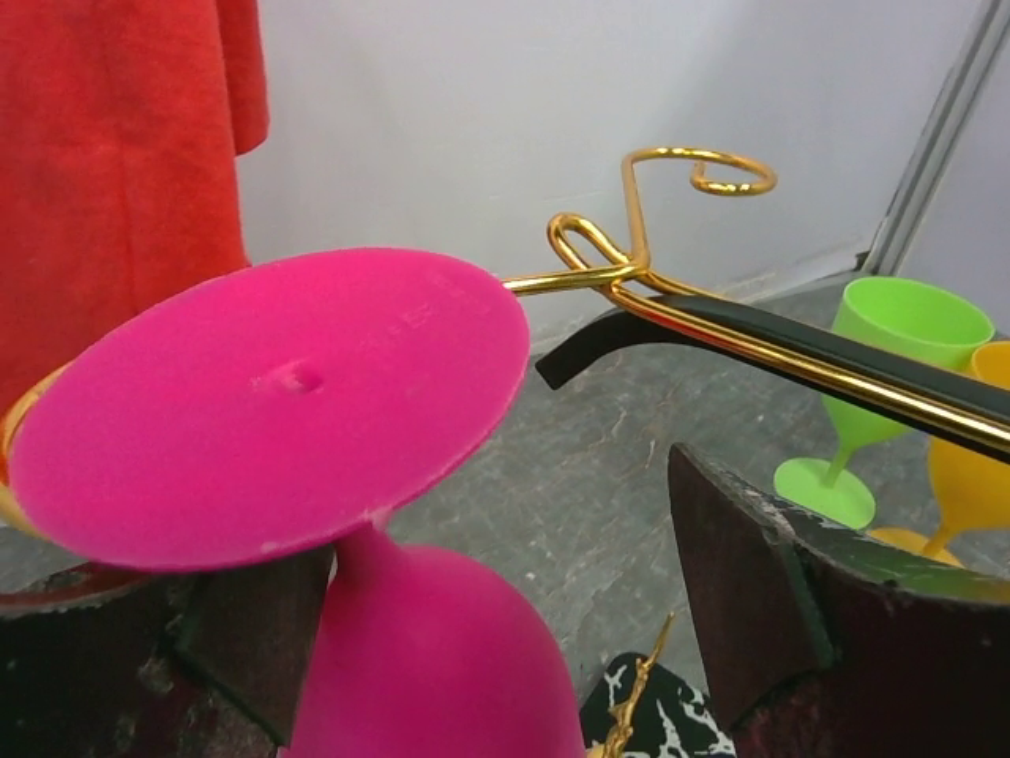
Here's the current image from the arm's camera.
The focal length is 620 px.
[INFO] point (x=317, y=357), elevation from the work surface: 28.9 cm
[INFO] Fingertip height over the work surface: 24.2 cm
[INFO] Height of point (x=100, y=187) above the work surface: 27.3 cm
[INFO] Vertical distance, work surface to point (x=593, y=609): 0.0 cm
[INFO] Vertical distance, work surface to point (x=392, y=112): 23.1 cm
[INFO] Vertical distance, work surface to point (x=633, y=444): 0.0 cm
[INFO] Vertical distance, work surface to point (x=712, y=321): 27.4 cm
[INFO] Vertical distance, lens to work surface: 34.7 cm
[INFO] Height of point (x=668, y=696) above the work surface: 2.0 cm
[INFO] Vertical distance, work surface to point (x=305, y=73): 25.9 cm
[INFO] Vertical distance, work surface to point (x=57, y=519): 28.5 cm
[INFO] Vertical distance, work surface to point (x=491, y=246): 11.8 cm
